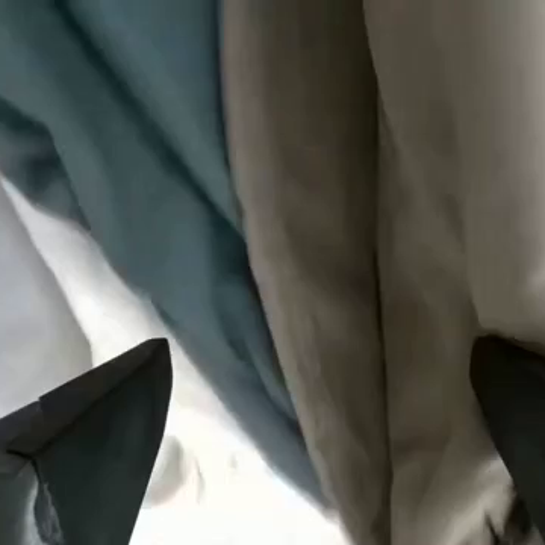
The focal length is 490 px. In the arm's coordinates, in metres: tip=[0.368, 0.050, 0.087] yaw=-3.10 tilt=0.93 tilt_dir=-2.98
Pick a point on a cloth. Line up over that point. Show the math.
Cloth: pixel (418, 146)
Where the gripper would land: (130, 308)
Error right in the picture ≈ 0.006 m
Error up in the picture ≈ 0.047 m
Picture right, in the arm's axes = (cos(yaw), sin(yaw)) = (cos(-3.10), sin(-3.10)) = (-0.999, -0.042)
Picture up, in the arm's axes = (-sin(yaw), cos(yaw)) = (0.042, -0.999)
Move = error right × picture right + error up × picture up = 0.006 × (-0.999, -0.042) + 0.047 × (0.042, -0.999) = (-0.004, -0.047) m
Goal = tip + move = (0.368, 0.050) + (-0.004, -0.047) = (0.364, 0.003) m
Distance to move = √((-0.004)² + (-0.047)²) = 0.047 m
Lined up before the move (within 0.02 m)? 0.047 ≥ 0.02, so no
